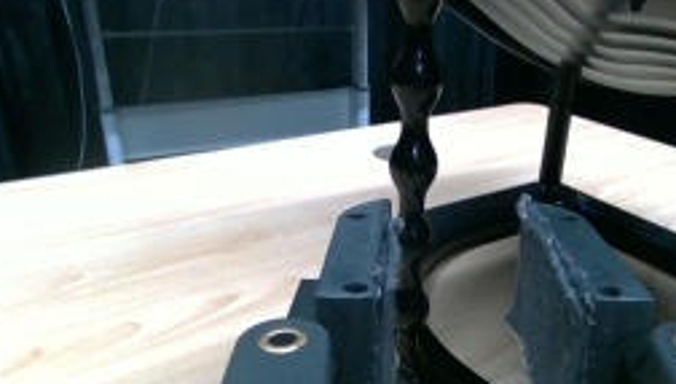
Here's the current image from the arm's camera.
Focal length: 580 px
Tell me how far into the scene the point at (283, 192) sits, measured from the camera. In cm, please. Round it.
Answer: 45 centimeters.
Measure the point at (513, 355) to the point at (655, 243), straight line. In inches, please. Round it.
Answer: 5 inches.
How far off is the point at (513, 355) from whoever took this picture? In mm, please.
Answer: 263 millimeters.
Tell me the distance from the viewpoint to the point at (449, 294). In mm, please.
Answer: 314 millimeters.
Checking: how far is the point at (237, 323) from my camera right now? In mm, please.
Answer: 295 millimeters.
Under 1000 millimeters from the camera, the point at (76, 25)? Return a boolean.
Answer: False
